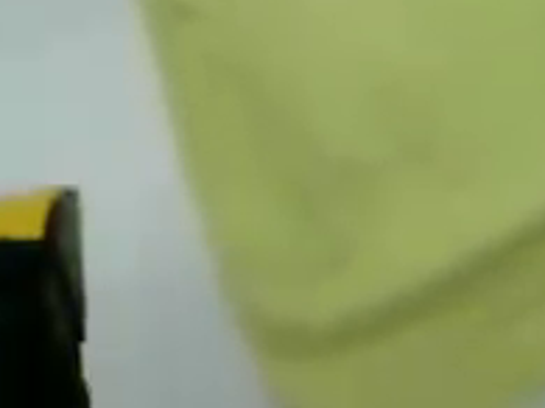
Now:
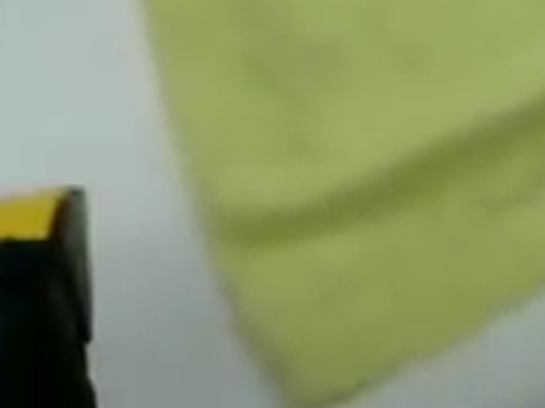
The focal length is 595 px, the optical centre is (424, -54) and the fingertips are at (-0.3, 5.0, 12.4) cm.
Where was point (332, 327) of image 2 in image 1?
out of view
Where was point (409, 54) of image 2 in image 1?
[436, 165]
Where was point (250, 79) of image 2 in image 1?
[284, 199]
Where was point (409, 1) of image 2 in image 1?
[434, 111]
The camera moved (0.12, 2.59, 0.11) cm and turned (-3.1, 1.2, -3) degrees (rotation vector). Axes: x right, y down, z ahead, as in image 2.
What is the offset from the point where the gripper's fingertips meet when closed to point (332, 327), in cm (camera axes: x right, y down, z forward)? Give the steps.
Match in image 1: out of view, so can't triangulate
Depth ≈ 13.2 cm
Right of the camera ≈ -2.4 cm
Down from the camera ≈ 10.0 cm
From the fingertips = (right, down, depth) − fingertips = (-2.4, 10.0, 13.2) − (-0.3, 5.0, 12.4) = (-2.1, 5.0, 0.8) cm
Between the fingers? no
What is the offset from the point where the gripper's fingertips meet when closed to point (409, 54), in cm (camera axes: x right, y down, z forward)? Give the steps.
Match in image 1: (436, 165)
Lens distortion: too large to triangulate
Depth ≈ 18.2 cm
Right of the camera = (x − centre x) × depth / focal length = (409 − 424) × 18.2 / 595 = -0.5 cm
Down from the camera = (y − centre y) × depth / focal length = (54 − (-54)) × 18.2 / 595 = 3.3 cm
From the fingertips = (right, down, depth) − fingertips = (-0.5, 3.3, 18.2) − (-0.3, 5.0, 12.4) = (-0.2, -1.7, 5.8) cm
Between the fingers? no
